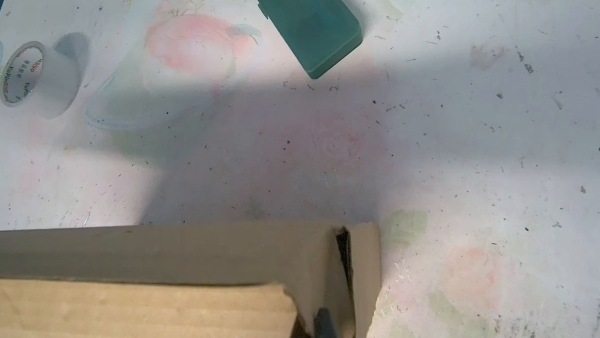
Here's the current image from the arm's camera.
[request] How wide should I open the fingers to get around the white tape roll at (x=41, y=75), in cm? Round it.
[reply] 11 cm wide.
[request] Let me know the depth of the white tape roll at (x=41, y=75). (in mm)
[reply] Somewhere near 394 mm.
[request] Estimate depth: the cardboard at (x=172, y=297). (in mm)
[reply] 89 mm.
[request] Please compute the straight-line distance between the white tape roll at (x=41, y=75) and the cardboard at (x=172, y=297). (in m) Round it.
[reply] About 0.46 m.
